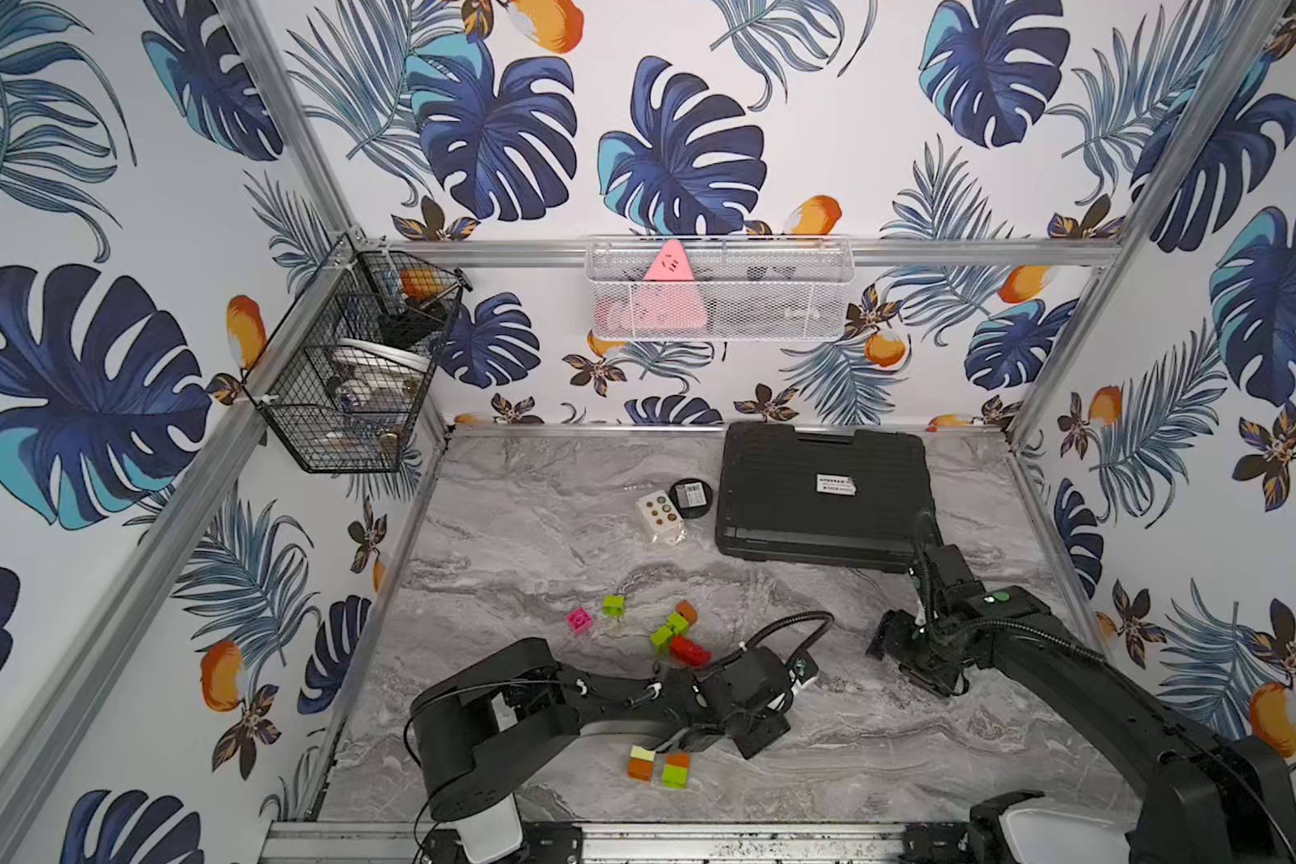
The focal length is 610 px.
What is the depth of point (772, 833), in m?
0.792
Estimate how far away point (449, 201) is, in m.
0.907
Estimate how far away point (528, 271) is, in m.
0.954
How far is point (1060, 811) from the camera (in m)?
0.605
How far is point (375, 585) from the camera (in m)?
1.054
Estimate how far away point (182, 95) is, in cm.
65.5
